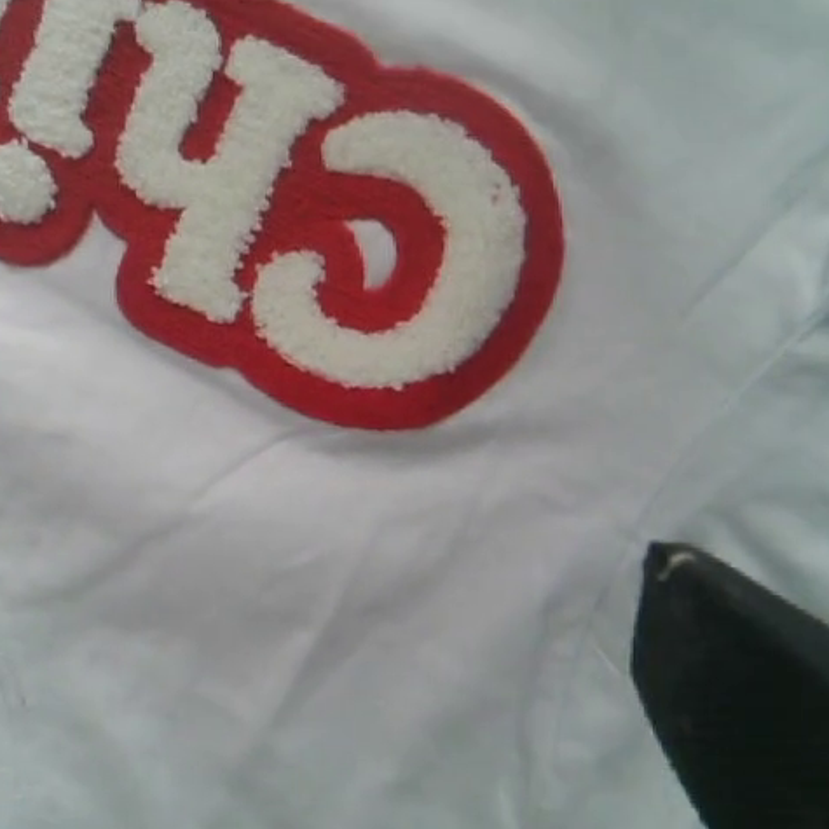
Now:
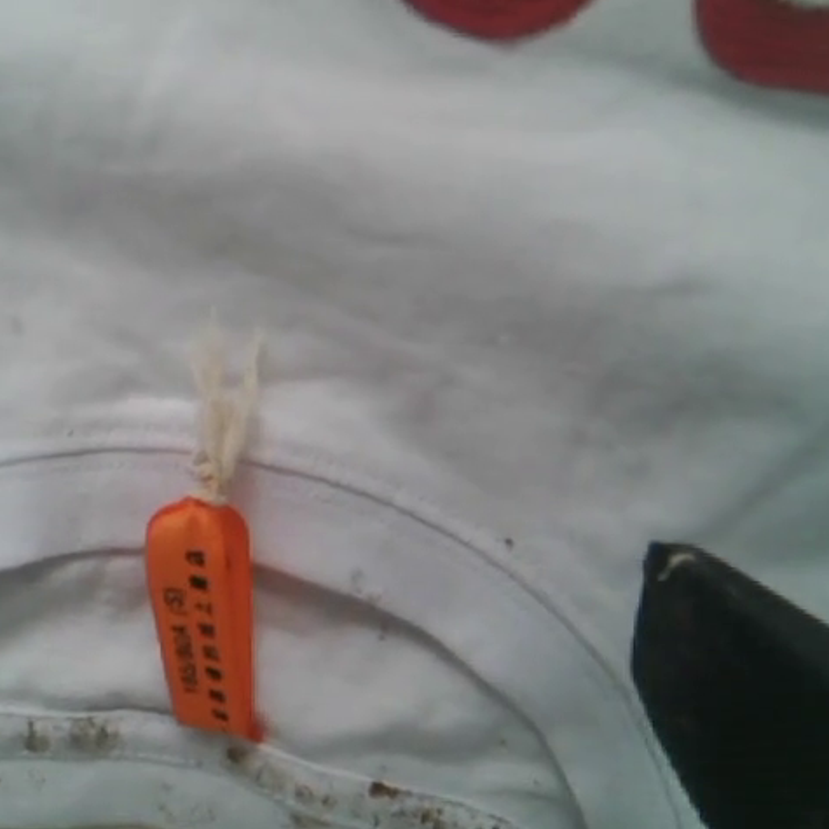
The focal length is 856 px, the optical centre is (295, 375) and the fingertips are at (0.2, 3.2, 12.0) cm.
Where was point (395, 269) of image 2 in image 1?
out of view
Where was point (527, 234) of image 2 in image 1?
out of view
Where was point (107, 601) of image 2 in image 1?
out of view
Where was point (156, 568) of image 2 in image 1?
out of view
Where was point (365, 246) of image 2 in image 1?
out of view
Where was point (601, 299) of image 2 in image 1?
[17, 431]
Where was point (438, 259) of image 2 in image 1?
out of view
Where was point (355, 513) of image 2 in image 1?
out of view
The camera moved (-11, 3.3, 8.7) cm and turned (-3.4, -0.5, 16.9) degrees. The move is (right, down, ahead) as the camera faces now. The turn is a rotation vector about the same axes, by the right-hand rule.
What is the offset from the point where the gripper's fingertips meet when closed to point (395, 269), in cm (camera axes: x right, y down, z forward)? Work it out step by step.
Same point in image 1: out of view, so can't triangulate
Estimated depth ≈ 13.9 cm
Right of the camera = (x − centre x) × depth / focal length = (395 − 295) × 13.9 / 856 = 1.6 cm
Down from the camera = (y − centre y) × depth / focal length = (269 − 375) × 13.9 / 856 = -1.7 cm
Offset = (right, down, depth) − fingertips = (1.6, -1.7, 13.9) − (0.2, 3.2, 12.0) = (1.4, -4.9, 1.9) cm
Is that point where the fingertips would close? no
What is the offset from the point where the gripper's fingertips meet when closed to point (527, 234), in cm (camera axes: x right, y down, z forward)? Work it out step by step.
Same point in image 1: out of view, so can't triangulate
Estimated depth ≈ 13.5 cm
Right of the camera = (x − centre x) × depth / focal length = (527 − 295) × 13.5 / 856 = 3.7 cm
Down from the camera = (y − centre y) × depth / focal length = (234 − 375) × 13.5 / 856 = -2.2 cm
Offset = (right, down, depth) − fingertips = (3.7, -2.2, 13.5) − (0.2, 3.2, 12.0) = (3.5, -5.4, 1.5) cm
Is that point where the fingertips would close? no
